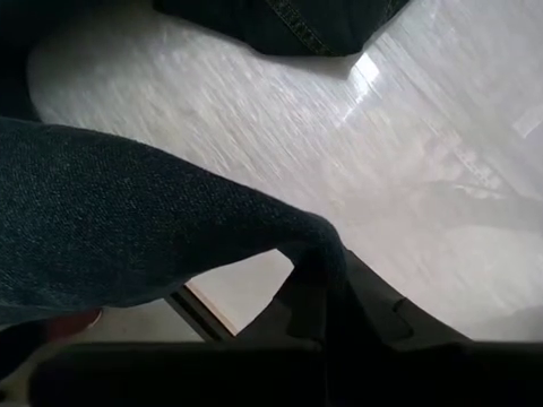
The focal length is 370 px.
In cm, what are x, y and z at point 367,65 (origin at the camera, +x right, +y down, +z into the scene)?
(7.1, -10.2, 26.6)

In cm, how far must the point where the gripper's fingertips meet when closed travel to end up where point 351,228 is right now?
17.3

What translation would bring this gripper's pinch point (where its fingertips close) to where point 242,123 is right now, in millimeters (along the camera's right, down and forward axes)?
(-38, -79, 168)

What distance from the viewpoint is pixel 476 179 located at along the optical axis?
0.267 m

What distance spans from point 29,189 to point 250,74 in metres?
0.198

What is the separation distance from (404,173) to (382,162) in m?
0.018

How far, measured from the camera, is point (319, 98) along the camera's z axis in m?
0.270

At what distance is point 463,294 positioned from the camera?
0.274 m

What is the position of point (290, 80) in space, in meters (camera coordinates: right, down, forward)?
(0.014, -0.091, 0.271)

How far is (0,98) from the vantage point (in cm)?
27.2

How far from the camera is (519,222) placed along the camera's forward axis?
26.8 centimetres

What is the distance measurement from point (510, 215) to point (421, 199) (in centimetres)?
7.0

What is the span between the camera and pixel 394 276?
27.7cm

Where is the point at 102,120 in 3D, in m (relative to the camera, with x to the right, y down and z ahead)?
(-0.127, -0.063, 0.284)

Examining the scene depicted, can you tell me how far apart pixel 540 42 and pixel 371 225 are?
183 mm

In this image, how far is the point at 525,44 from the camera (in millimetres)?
258

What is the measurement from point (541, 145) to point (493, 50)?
0.261 ft

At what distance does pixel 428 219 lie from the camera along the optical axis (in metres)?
0.271

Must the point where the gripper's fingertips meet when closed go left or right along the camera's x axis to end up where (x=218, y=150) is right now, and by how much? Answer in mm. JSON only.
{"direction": "left", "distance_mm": 56}

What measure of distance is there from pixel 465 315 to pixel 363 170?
5.48 inches

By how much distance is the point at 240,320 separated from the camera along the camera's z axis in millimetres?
286

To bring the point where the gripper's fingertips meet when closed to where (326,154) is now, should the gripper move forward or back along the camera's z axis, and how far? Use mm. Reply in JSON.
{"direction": "forward", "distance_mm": 165}
